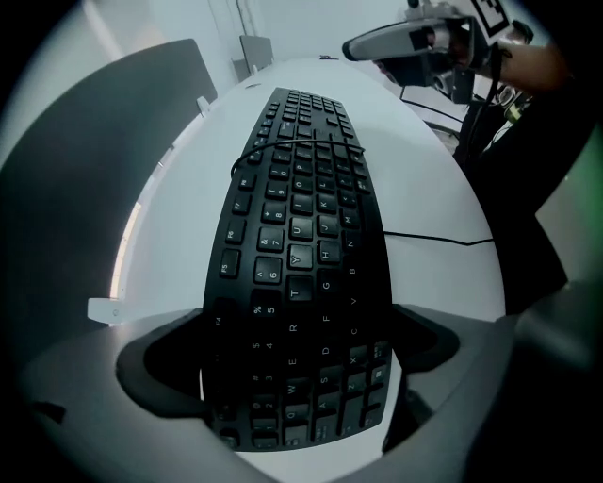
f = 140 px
In camera coordinates, the keyboard at pixel (301, 245) has a depth of 10.9 centimetres.
The spot at pixel (302, 211) sits 11.7 centimetres from the camera.
Checking the spot at pixel (428, 274) against the spot at pixel (224, 125), the farther from the camera turns out to be the spot at pixel (224, 125).
The spot at pixel (308, 227) lies at roughly 11.3 centimetres from the camera.
In camera coordinates, the spot at pixel (183, 229) has a depth of 14.7 centimetres.
As far as I can tell, the spot at pixel (178, 158) is 22.0 centimetres from the camera.
As far as I can tell, the spot at pixel (378, 125) is 19.6 centimetres from the camera.
